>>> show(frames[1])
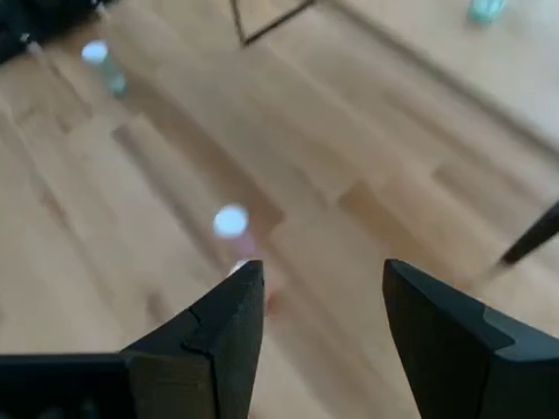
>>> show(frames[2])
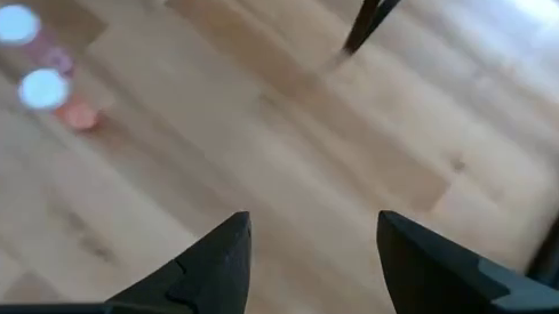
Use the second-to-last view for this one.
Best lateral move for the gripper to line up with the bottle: left.
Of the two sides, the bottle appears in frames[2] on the left.
